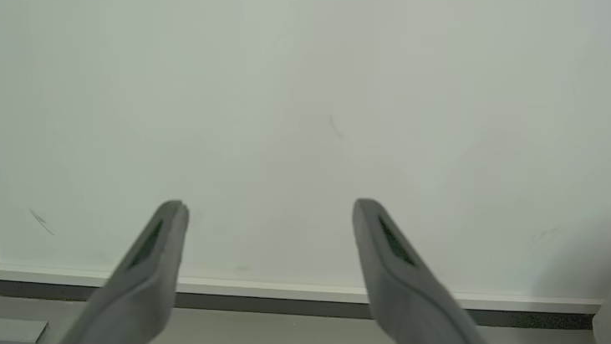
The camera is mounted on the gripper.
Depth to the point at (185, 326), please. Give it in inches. 27.4 inches.
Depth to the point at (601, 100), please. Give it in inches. 23.5 inches.
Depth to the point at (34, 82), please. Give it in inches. 20.9 inches.
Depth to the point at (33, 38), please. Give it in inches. 19.9 inches.
